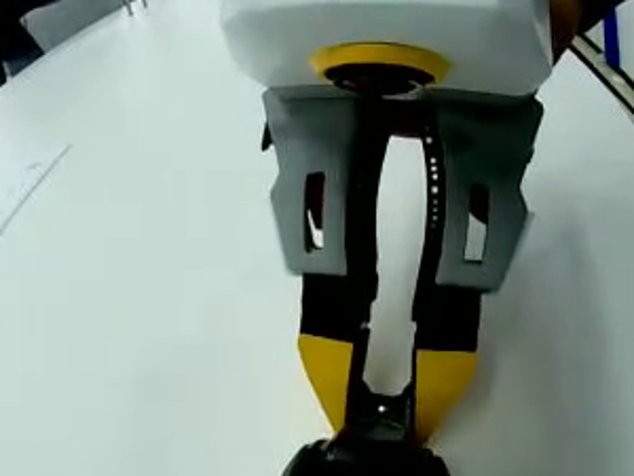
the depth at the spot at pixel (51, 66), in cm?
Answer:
83.3 cm.
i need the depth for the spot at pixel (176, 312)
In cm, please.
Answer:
23.5 cm.
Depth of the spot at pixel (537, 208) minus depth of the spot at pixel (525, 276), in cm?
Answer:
4.1 cm.
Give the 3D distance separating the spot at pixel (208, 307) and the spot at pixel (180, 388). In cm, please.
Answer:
4.9 cm.
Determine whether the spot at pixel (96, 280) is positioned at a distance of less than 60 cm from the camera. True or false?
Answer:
True.
